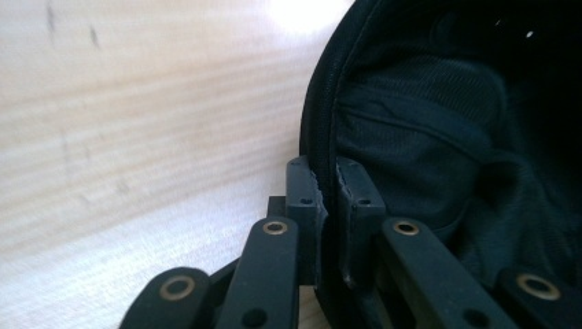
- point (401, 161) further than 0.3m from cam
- no
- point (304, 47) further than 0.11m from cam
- yes
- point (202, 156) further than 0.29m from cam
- no
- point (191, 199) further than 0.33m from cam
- no
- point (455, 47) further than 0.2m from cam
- no
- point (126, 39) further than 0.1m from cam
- yes
